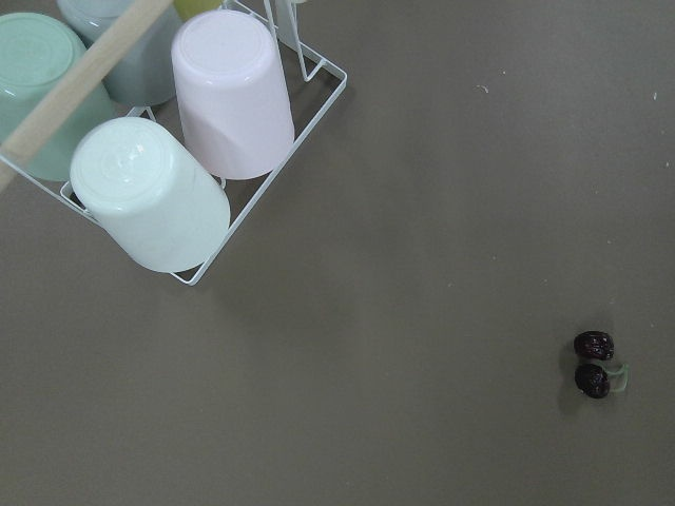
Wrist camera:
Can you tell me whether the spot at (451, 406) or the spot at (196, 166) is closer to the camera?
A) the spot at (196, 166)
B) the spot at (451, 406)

A

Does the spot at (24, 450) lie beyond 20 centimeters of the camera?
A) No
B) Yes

B

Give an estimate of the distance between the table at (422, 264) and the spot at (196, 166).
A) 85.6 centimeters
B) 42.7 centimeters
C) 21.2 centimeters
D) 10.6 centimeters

C

